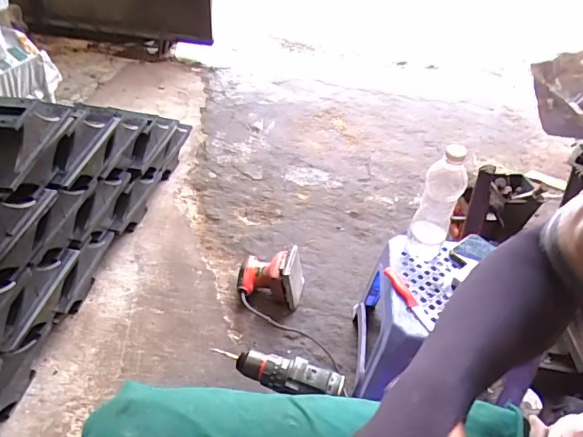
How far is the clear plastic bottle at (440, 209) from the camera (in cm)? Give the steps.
Endpoints: (460, 144), (415, 257)
Physical size: about 20.2 cm
Size in pixels = sqrt((460 - 415)^2 + (257 - 144)^2) = 122 px
Focal length: about 460 px
Distance from the camera = focal length * physical size / size in pixels = 460 * 20.2 / 122 = 76.2 cm
